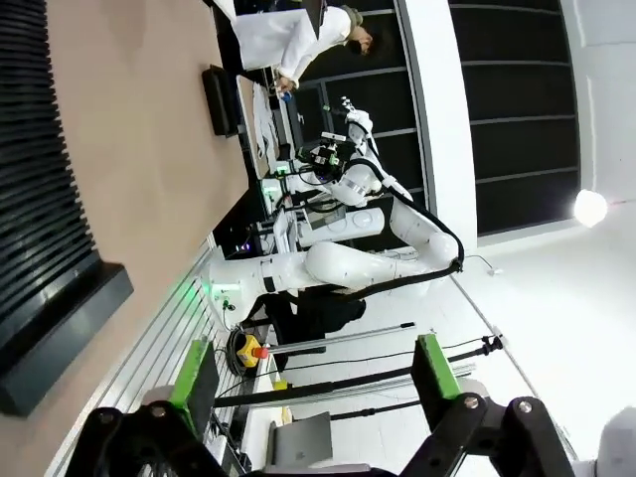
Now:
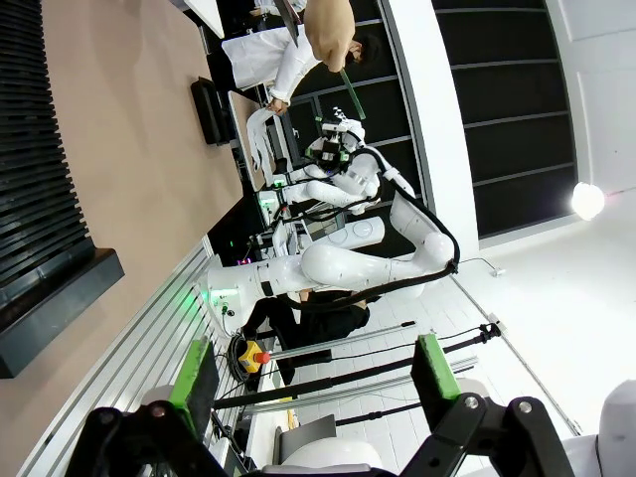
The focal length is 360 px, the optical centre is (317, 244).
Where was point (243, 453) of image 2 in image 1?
[239, 449]
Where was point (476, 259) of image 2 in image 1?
[474, 257]
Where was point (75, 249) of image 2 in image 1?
[81, 265]
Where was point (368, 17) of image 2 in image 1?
[380, 6]
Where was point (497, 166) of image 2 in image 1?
[501, 165]
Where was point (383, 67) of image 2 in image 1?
[392, 57]
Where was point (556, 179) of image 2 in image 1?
[558, 182]
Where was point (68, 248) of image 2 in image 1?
[74, 265]
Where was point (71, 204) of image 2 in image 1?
[76, 215]
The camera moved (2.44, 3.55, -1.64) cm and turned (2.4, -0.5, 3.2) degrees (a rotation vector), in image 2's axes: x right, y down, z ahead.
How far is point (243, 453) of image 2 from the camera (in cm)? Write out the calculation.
Match in image 1: (239, 449)
Lens distortion: too large to triangulate
Estimated depth: about 77.5 cm
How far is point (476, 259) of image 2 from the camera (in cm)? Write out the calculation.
Match in image 1: (474, 257)
Lens distortion: too large to triangulate
Estimated depth: about 503.1 cm
